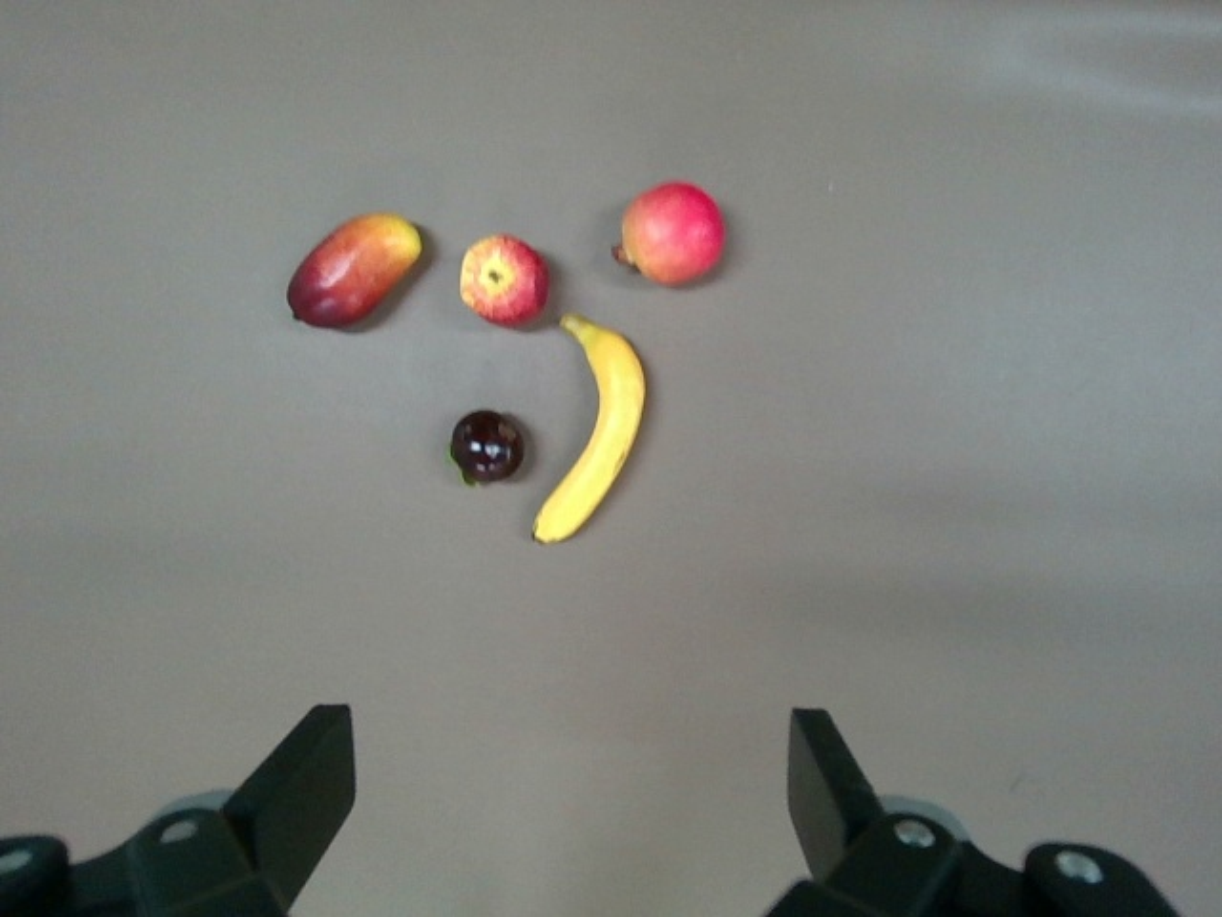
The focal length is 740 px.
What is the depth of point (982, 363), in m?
0.602
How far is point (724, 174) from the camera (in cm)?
60.7
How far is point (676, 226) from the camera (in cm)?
54.4
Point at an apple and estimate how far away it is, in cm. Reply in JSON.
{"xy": [503, 281], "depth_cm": 56.7}
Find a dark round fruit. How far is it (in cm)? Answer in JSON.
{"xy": [485, 440], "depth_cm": 59.2}
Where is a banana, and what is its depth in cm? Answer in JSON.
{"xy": [587, 482], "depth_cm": 60.2}
